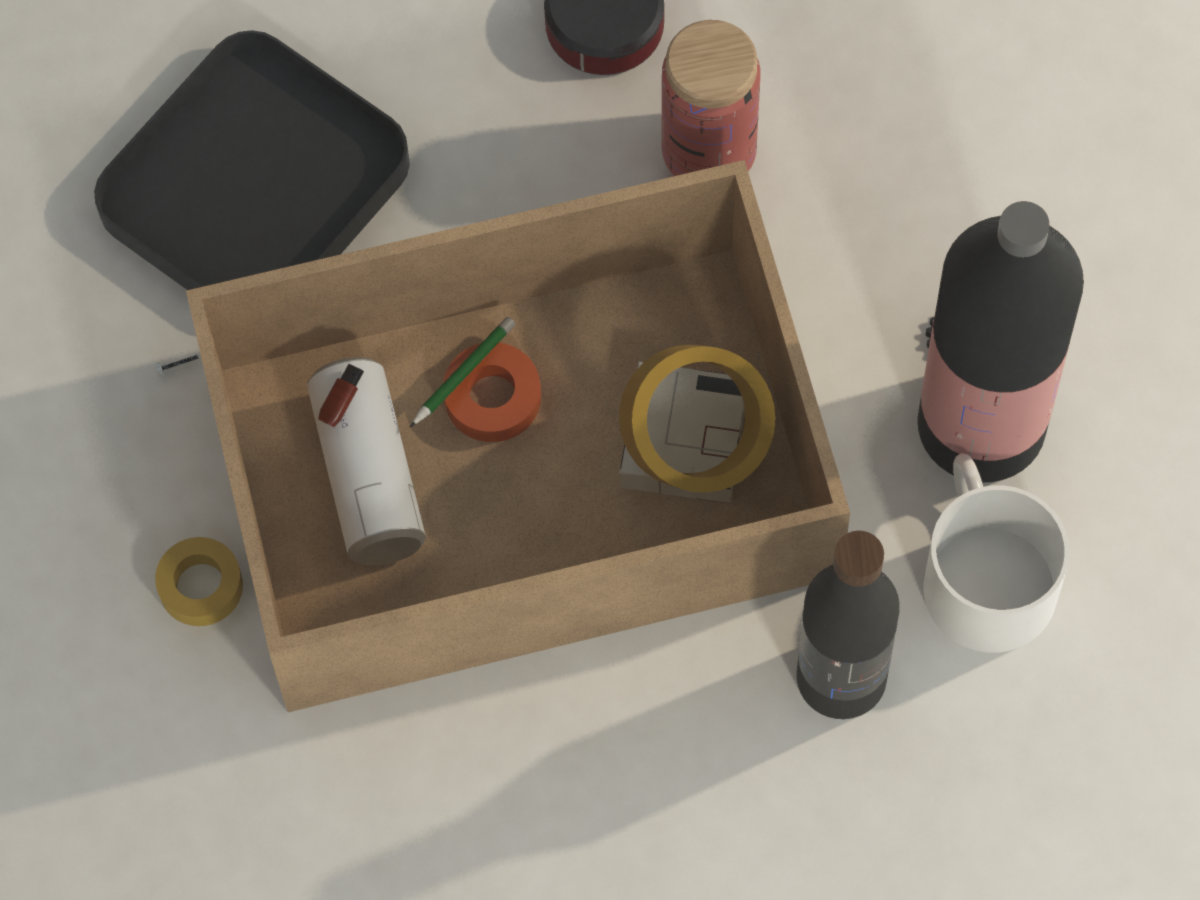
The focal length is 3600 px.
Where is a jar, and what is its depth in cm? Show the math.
Position in the image: (709, 98)
Edge pixels: (662, 98), (758, 98)
Apparent size = 758 - 662 = 96 px
Actual size: about 6.5 cm
Distance from the camera = focal length * actual size / apparent size = 3600 * 6.5 / 96 = 243.8 cm
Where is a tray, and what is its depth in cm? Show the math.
Position in the image: (251, 167)
Edge pixels: (167, 274), (337, 80)
Apparent size = sqrt((337 - 167)^2 + (274 - 80)^2) = 258 px
Actual size: about 19.0 cm
Distance from the camera = focal length * actual size / apparent size = 3600 * 19.0 / 258 = 265.1 cm
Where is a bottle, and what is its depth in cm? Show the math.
Position in the image: (848, 630)
Edge pixels: (802, 617), (895, 632)
Apparent size = sqrt((895 - 802)^2 + (632 - 617)^2) = 94 px
Actual size: about 5.9 cm
Distance from the camera = focal length * actual size / apparent size = 3600 * 5.9 / 94 = 226.0 cm
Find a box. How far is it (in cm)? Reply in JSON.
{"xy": [689, 430], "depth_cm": 241.9}
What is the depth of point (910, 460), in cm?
244.1
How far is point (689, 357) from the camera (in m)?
2.348
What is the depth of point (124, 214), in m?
2.517
